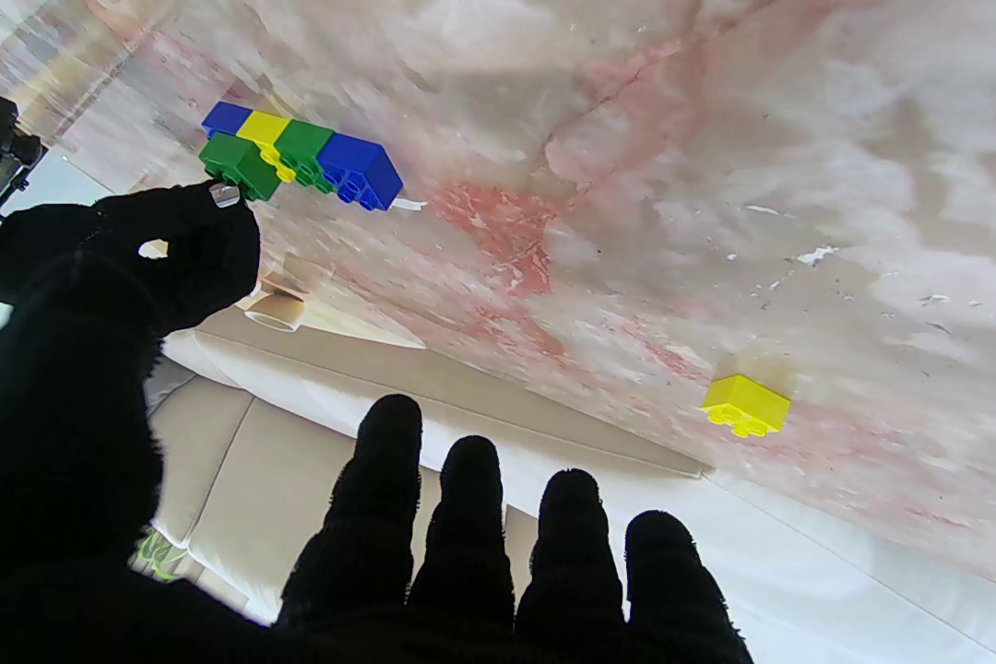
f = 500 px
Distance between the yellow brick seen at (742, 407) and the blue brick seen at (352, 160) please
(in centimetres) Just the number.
24.5
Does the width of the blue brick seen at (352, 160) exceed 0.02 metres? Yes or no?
Yes.
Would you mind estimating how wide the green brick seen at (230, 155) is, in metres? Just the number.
0.027
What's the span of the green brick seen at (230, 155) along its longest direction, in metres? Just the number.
0.045
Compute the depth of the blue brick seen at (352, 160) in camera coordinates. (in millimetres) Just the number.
250
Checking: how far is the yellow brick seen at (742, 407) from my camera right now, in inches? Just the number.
10.8
